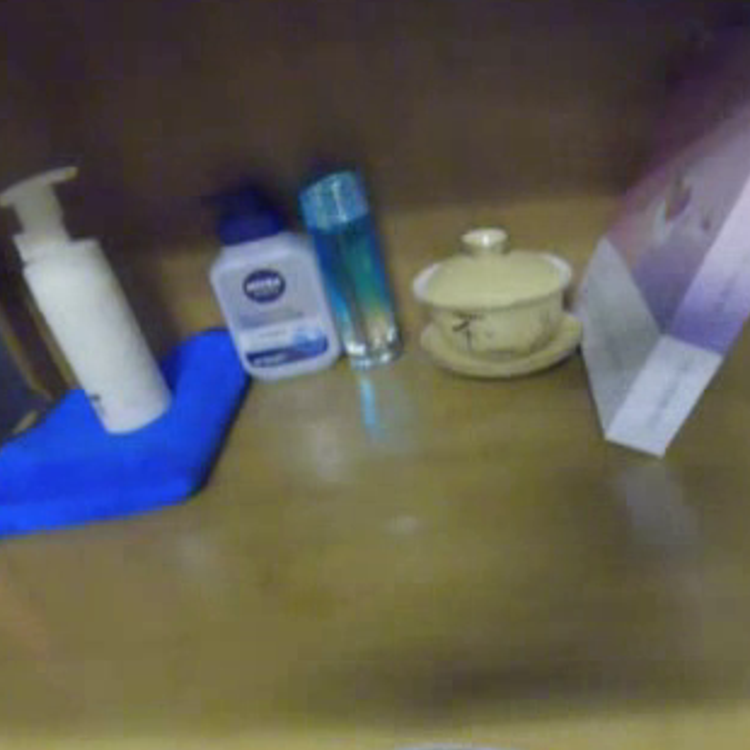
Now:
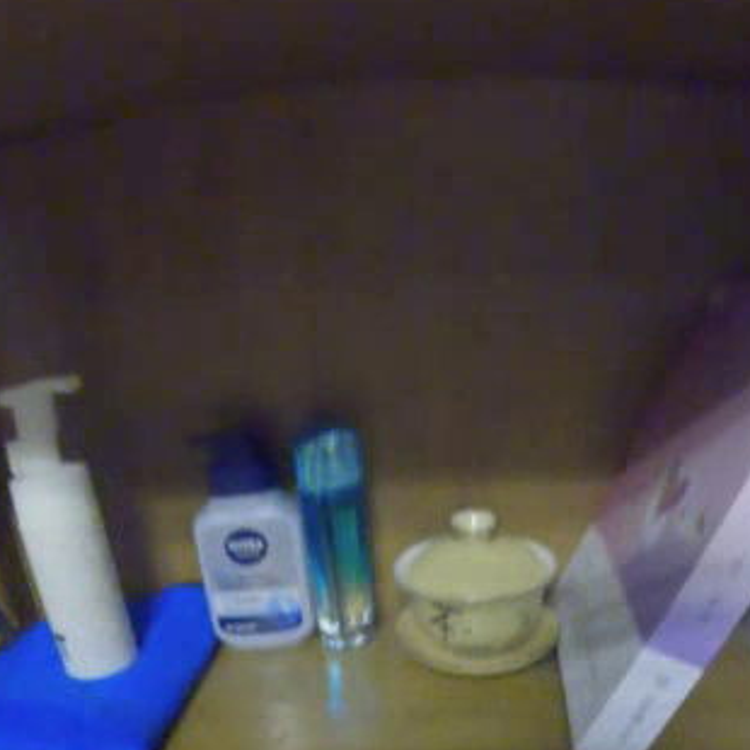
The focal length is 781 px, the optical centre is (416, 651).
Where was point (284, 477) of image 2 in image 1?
[292, 220]
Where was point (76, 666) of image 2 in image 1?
[114, 421]
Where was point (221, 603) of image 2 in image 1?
[247, 341]
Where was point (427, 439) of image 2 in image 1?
[429, 171]
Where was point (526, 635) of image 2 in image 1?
[548, 336]
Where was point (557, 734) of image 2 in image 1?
[587, 423]
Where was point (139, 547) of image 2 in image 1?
[158, 303]
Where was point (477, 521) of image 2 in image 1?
[489, 238]
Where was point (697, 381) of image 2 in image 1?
[691, 105]
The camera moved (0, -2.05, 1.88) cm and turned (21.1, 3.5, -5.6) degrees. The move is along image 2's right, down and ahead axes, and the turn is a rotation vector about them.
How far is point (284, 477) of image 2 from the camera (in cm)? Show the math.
Match in image 1: (292, 220)
Lens distortion: too large to triangulate
Depth ≈ 41.2 cm
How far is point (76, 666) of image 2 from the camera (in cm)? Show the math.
Match in image 1: (114, 421)
Lens distortion: too large to triangulate
Depth ≈ 39.0 cm
